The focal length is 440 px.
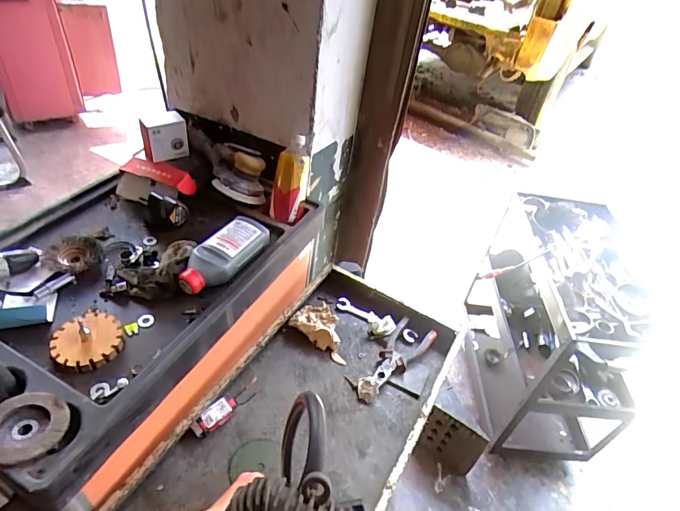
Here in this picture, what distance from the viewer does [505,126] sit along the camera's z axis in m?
2.080

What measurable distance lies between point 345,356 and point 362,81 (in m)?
0.505

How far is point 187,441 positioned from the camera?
0.700 m

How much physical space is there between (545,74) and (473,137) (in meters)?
0.432

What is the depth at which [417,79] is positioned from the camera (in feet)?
7.011

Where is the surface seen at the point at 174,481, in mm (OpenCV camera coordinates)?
(-252, 344, 667)

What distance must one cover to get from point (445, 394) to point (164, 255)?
91.1 centimetres

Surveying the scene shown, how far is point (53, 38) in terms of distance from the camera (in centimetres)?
225.3

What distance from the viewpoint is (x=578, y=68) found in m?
2.385

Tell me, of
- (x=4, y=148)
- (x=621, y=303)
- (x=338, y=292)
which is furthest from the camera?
(x=4, y=148)

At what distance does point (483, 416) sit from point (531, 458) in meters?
0.181

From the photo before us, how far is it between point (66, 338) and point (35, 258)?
0.176 meters

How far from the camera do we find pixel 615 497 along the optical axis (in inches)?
50.47

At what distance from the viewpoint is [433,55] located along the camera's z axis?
6.654 feet

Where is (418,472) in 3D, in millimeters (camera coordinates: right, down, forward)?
(238, 654, 1325)

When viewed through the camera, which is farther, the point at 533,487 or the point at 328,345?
the point at 533,487

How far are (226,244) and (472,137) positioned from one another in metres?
1.796

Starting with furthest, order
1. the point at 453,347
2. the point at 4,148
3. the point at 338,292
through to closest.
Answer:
the point at 4,148
the point at 338,292
the point at 453,347

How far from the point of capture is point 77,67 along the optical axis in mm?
2222

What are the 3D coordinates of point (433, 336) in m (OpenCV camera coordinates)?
(0.187, 0.161, 0.873)

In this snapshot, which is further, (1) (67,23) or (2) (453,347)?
(1) (67,23)

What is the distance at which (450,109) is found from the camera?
7.926 feet
